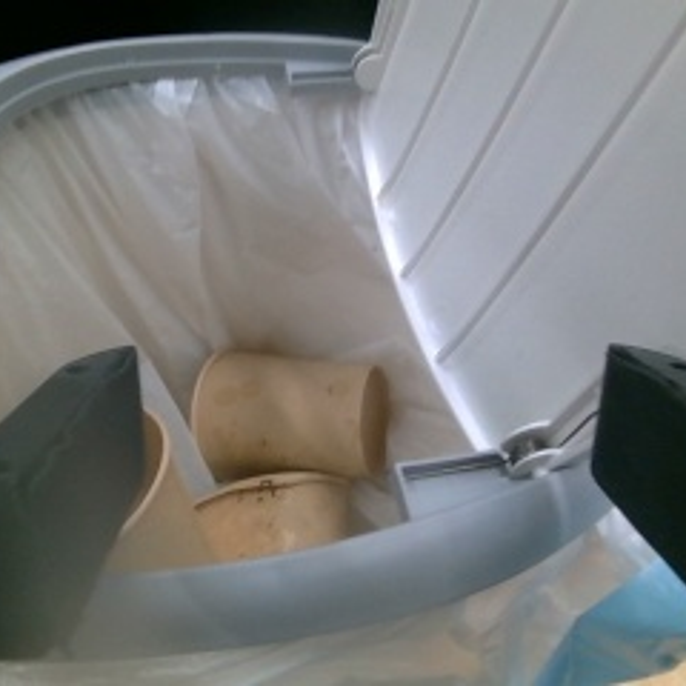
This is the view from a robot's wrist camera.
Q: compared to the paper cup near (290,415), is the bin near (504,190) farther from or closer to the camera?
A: closer
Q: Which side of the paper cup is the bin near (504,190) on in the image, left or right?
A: right
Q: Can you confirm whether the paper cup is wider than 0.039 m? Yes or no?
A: yes
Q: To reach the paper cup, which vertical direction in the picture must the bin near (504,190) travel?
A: down
